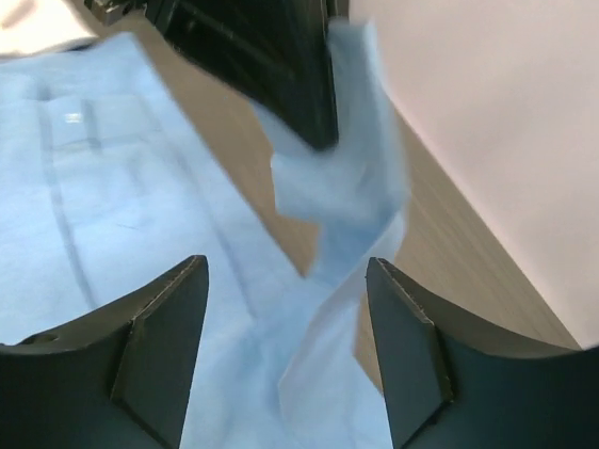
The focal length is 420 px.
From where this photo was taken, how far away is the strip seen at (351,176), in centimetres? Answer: ~17.4 centimetres
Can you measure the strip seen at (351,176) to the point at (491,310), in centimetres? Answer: ~37.2 centimetres
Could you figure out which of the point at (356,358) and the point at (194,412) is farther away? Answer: the point at (356,358)
